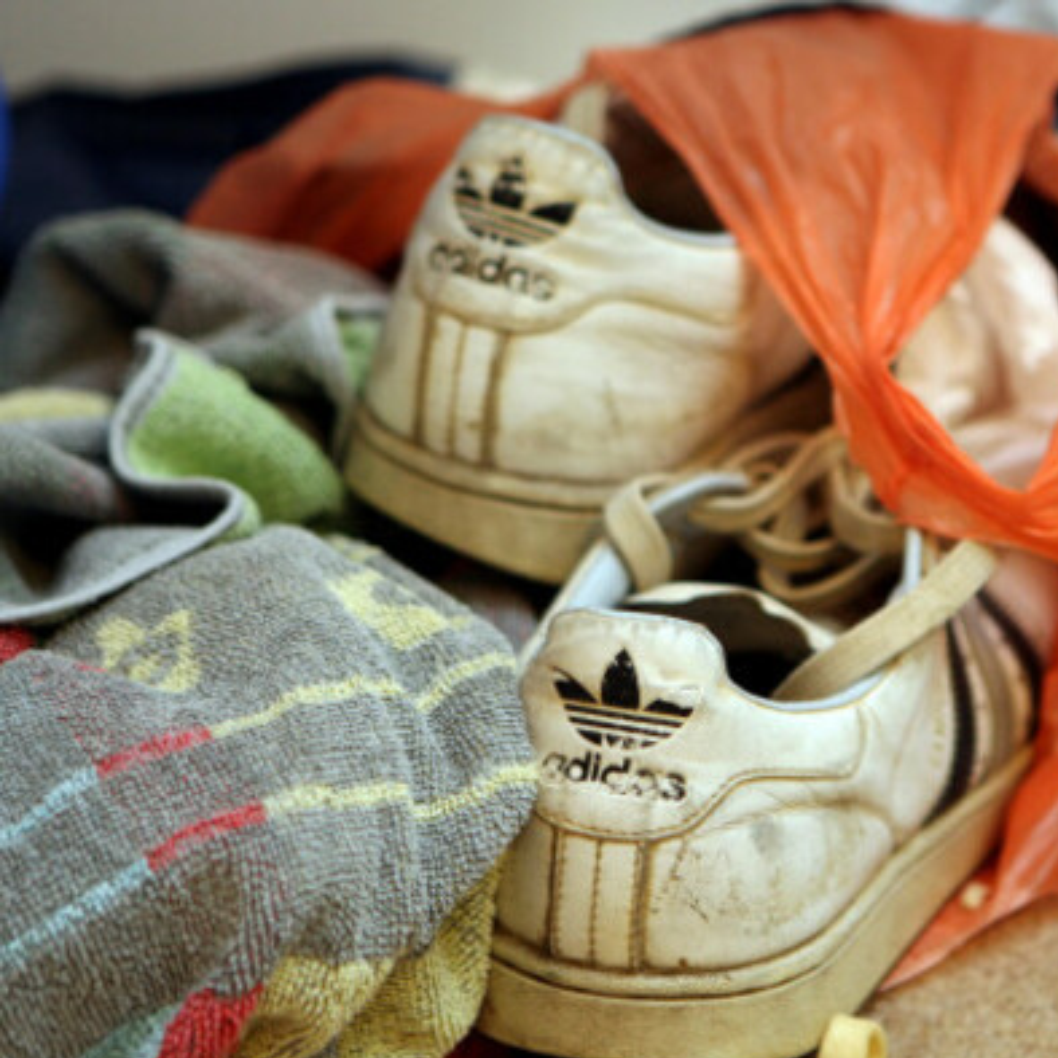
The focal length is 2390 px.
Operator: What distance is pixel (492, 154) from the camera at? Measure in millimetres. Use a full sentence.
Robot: Measured from the camera, pixel (492, 154) is 524 mm away.
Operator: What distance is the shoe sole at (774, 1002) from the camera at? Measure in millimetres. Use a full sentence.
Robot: Measured from the camera, the shoe sole at (774, 1002) is 458 mm away.
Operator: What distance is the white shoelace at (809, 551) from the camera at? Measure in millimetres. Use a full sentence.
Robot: Measured from the camera, the white shoelace at (809, 551) is 526 mm away.
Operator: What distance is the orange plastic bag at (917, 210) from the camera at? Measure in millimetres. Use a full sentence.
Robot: Measured from the camera, the orange plastic bag at (917, 210) is 533 mm away.
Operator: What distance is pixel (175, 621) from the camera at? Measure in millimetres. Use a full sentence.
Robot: Measured from the camera, pixel (175, 621) is 461 mm away.
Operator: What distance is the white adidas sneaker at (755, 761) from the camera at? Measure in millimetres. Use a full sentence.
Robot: Measured from the camera, the white adidas sneaker at (755, 761) is 452 mm away.
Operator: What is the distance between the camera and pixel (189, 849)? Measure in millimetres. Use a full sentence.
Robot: Relative to the camera, pixel (189, 849) sits at a depth of 411 mm.
